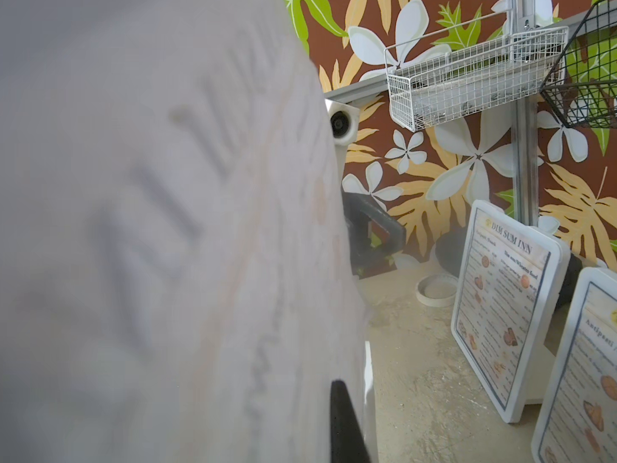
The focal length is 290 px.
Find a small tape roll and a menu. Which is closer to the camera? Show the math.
Small tape roll: at (438, 278), depth ≈ 62.6 cm
Menu: at (508, 257), depth ≈ 33.9 cm
Comparison: 33.9 < 62.6
Answer: menu
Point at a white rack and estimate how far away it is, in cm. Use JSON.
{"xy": [488, 74], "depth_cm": 48.1}
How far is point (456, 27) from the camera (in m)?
0.596
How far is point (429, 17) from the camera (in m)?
0.588
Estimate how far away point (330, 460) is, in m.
0.068
